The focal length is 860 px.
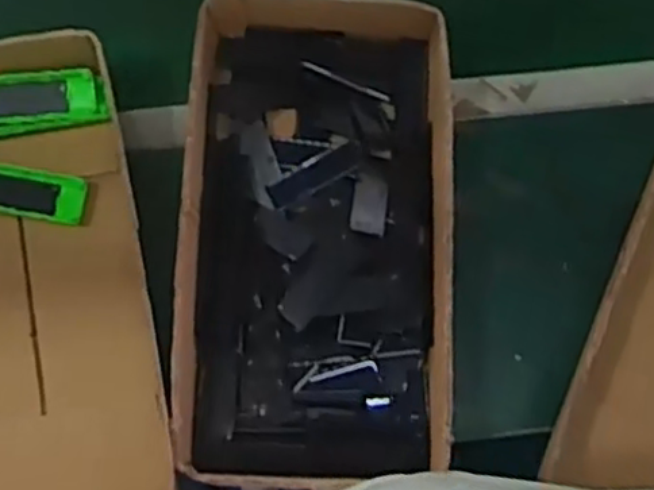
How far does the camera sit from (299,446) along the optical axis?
0.730 meters

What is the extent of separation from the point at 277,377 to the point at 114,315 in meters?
0.161

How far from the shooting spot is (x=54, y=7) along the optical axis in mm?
869

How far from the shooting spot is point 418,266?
75.8 cm

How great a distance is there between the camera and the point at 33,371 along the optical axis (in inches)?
29.87

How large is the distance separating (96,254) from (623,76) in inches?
20.69

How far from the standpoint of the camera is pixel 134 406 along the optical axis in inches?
29.78

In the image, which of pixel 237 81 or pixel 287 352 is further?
pixel 237 81

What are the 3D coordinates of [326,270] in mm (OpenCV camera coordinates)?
(0, 23, 752)

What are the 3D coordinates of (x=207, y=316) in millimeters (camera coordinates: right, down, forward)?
(-103, 62, 742)

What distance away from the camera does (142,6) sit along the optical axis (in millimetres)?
880

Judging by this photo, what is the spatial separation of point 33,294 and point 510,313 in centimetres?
43.3

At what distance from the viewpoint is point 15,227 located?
78.9 cm

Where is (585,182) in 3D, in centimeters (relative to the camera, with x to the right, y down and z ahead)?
(23.9, -5.7, 79.8)

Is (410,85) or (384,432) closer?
(384,432)

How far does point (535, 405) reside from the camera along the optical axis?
750mm

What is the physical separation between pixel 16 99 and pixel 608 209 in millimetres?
551

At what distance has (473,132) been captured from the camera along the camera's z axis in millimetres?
822

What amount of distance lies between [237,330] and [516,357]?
0.250 m

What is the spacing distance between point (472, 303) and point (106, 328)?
335mm
